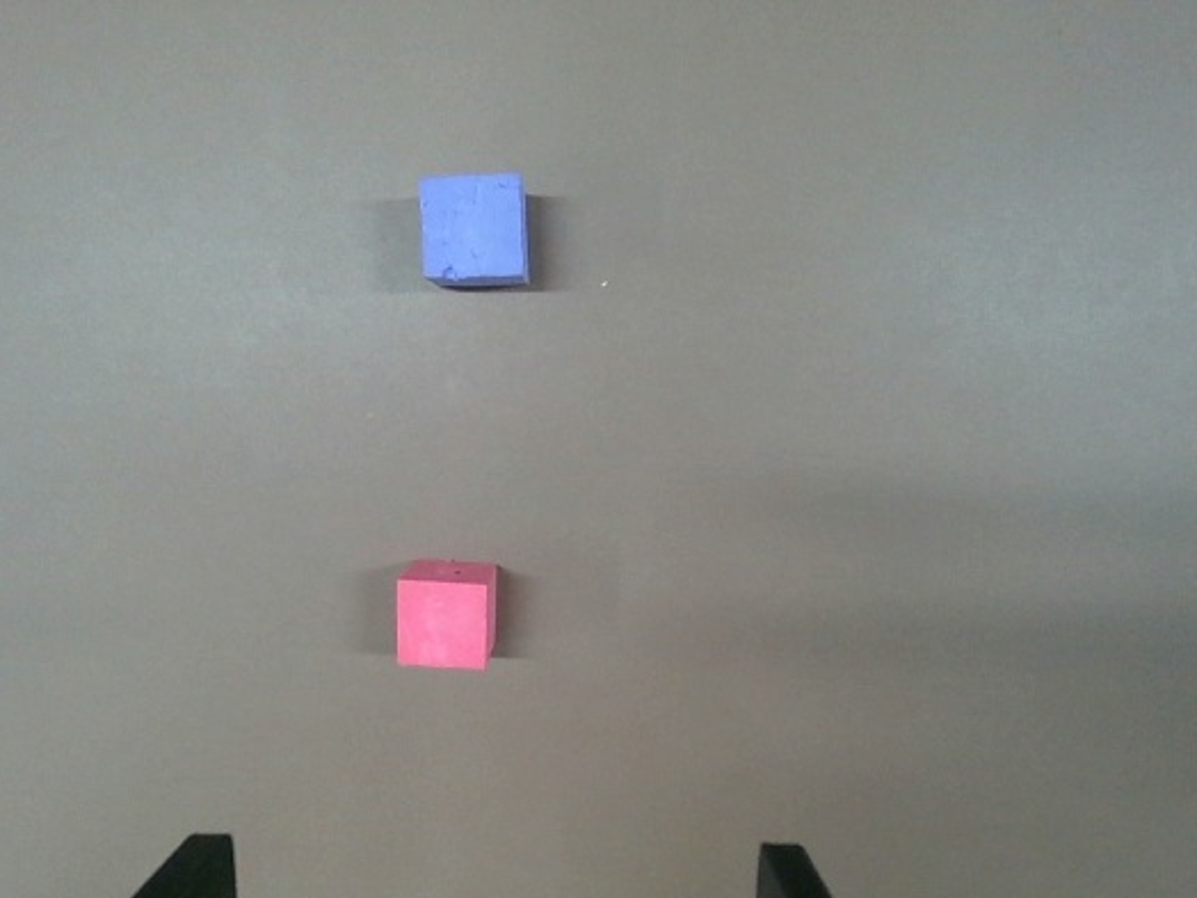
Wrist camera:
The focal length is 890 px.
Query: How wide is the pinkish-red cube at (444, 615), so I know how far to open the claw? (in centimeters) Digits only.
Result: 6.6
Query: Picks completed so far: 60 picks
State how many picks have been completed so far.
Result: 60 picks have been completed so far.
Query: What would you say the width of the purple-blue cube at (471, 231) is? (in centimeters) Digits only.
Result: 6.4
Query: What is the direct line distance between the pinkish-red cube at (444, 615) and the purple-blue cube at (471, 231)? (in centimeters) Digits only.
Result: 24.1
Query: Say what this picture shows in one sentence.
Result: A blue cube and a pink cube sit apart on a plain grey surface, with two dark gripper tips at the bottom edge.
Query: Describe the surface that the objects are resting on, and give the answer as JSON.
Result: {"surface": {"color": "grey", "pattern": "plain", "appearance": "smooth with a slight sheen"}}
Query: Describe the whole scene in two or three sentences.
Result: Two small cubes rest on a plain, grey surface, a blue one nearer the top and a pink one below it. Soft shadows fall on both sides of each cube. The dark tips of a gripper poke in at the bottom edge of the view.
